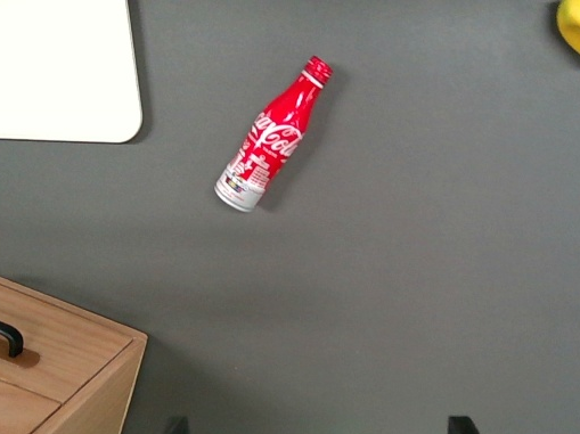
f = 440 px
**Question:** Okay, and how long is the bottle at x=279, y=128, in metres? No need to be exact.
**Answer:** Somewhere around 0.19m.

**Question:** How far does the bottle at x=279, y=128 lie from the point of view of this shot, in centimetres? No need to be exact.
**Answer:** That's 47cm.

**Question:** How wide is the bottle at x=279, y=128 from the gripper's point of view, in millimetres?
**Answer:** About 52mm.

